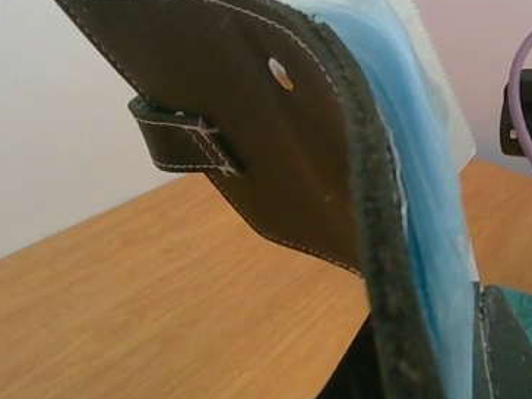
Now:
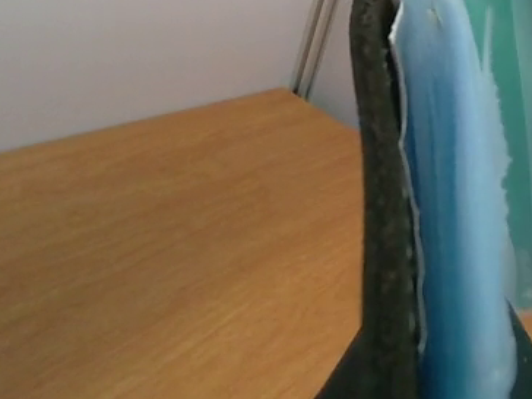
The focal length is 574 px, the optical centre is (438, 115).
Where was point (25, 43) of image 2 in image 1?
[97, 113]
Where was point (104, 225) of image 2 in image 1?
[196, 255]
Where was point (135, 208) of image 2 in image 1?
[219, 236]
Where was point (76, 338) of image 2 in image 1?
[192, 349]
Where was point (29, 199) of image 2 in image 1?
[130, 246]
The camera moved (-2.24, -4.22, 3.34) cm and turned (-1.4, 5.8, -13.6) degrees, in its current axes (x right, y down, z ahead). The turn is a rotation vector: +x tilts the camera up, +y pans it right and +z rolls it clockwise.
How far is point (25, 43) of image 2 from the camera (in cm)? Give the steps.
Same point in image 1: (97, 113)
Lens distortion: small
With the camera's turn undone = (97, 113) rotated by (1.4, -5.8, 13.6) degrees = (25, 5)
Disparity in y = 5 − 43 = -38 px
Pixels from centre = 5 − 115 = -110 px
Depth = (focal length × move down − pixels from centre × move ahead) / disparity = (574 × (-4.22) − (-110) × 3.34) / (-38) = (-2422.28 − (-367.4)) / (-38) = -2054.88 / (-38) = 54.1 cm
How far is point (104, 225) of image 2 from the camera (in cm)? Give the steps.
Same point in image 1: (196, 255)
Lens distortion: small
With the camera's turn undone = (196, 255) rotated by (1.4, -5.8, 13.6) degrees = (100, 177)
Disparity in y = 177 − 225 = -48 px
Pixels from centre = 177 − 115 = 62 px
Depth = (focal length × move down − pixels from centre × move ahead) / disparity = (574 × (-4.22) − 62 × 3.34) / (-48) = (-2422.28 − 207.08) / (-48) = -2629.36 / (-48) = 54.8 cm
